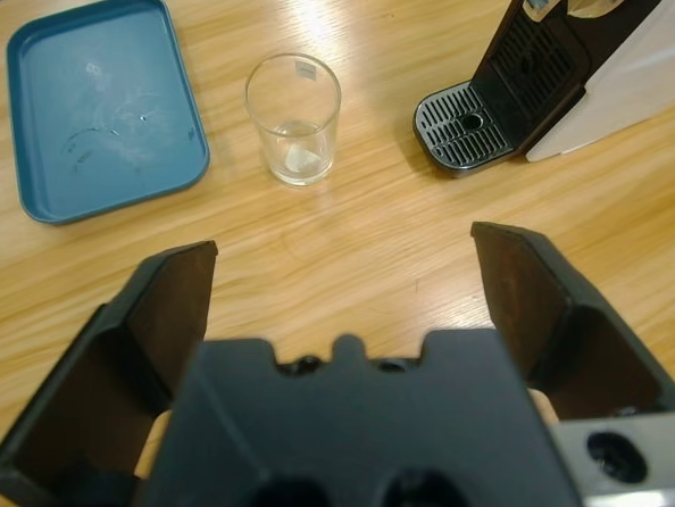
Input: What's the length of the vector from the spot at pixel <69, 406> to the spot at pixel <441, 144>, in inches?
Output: 12.7in
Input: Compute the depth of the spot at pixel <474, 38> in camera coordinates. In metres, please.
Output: 0.383m
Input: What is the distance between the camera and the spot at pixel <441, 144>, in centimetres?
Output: 31.8cm
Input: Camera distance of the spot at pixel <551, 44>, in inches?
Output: 9.5in
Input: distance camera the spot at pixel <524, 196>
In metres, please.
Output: 0.333m
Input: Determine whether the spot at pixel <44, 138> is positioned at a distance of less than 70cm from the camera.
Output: yes
